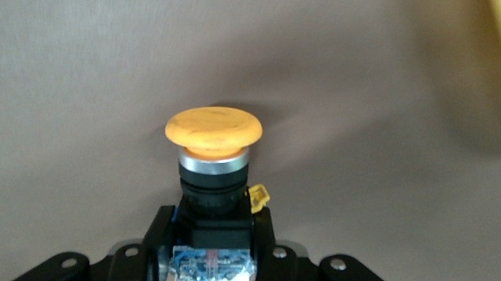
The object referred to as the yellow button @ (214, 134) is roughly 3.9 centimetres long.
